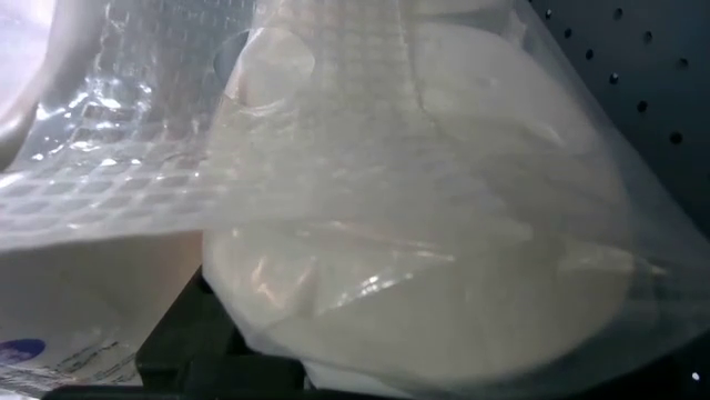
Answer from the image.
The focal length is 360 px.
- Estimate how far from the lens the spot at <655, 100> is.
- Roughly 17.6 cm
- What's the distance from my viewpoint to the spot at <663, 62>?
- Roughly 17.2 cm
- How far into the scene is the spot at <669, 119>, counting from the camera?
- Roughly 17.0 cm
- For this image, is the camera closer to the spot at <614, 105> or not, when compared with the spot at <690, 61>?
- No
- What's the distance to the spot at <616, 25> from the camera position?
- Roughly 19.2 cm
